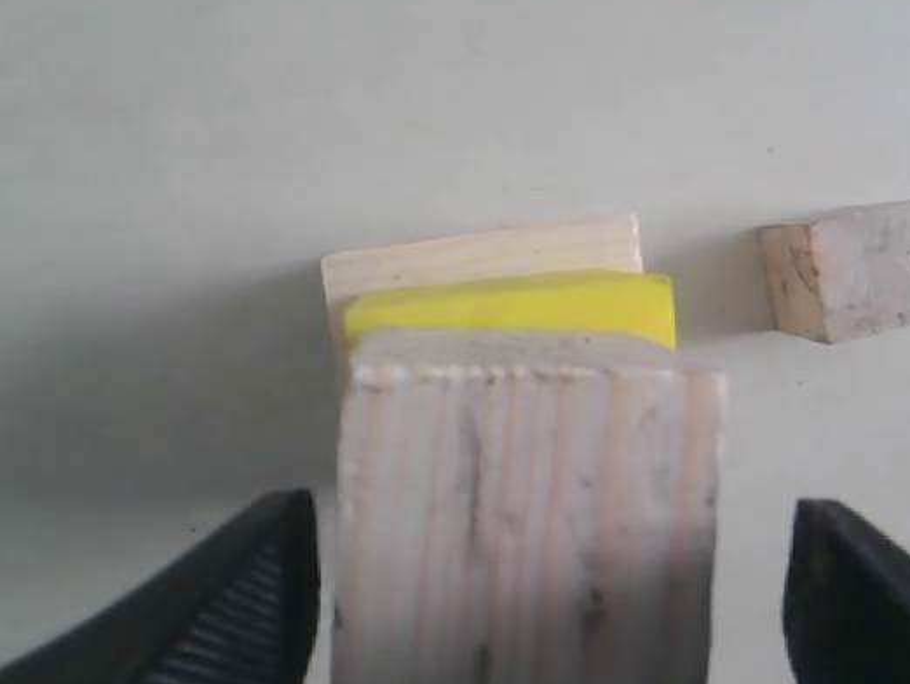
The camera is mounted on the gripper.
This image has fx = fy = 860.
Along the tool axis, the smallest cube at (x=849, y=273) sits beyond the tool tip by 6.2 inches.
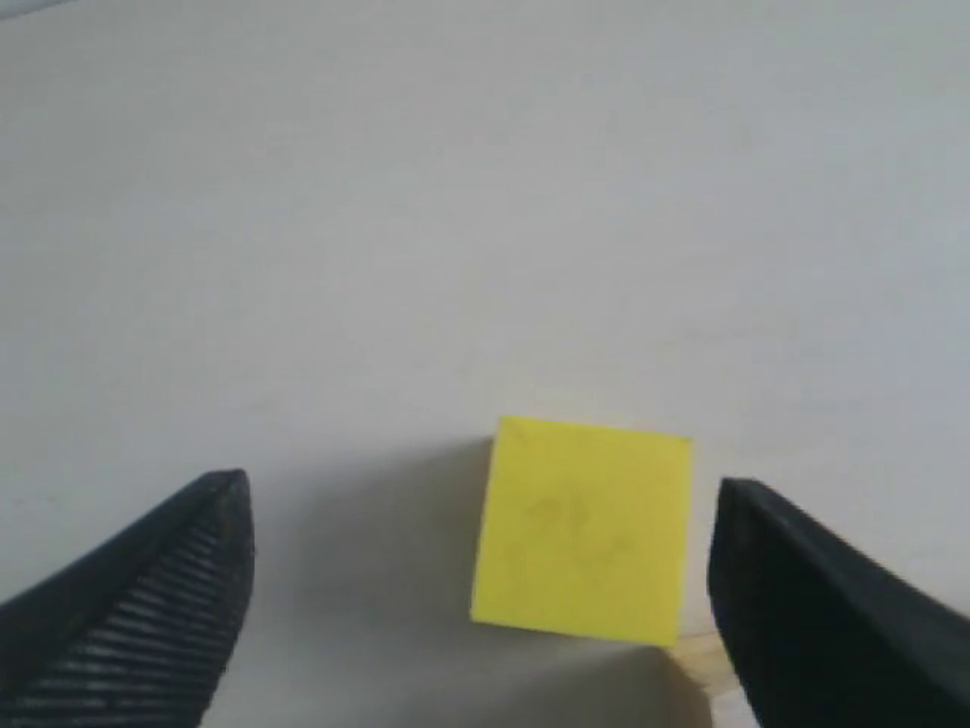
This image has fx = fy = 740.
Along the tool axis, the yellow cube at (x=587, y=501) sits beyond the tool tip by 3.5 inches.
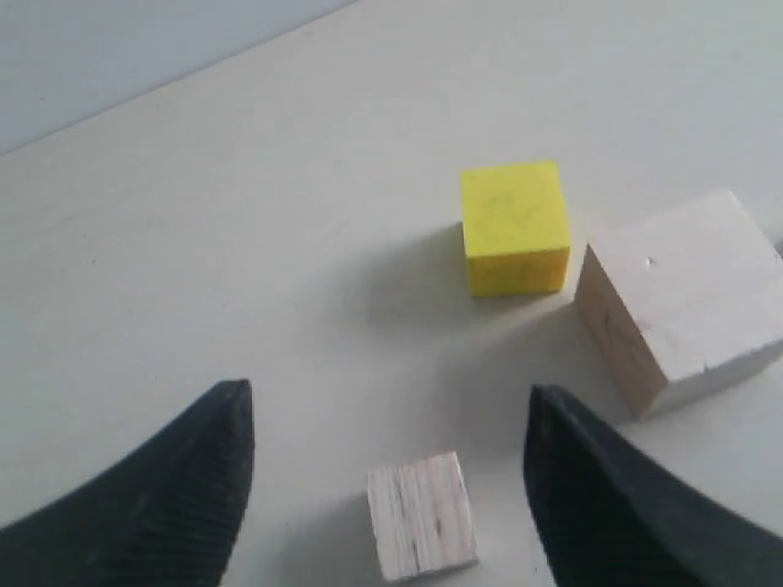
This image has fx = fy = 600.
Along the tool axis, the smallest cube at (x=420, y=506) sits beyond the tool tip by 5.6 inches.
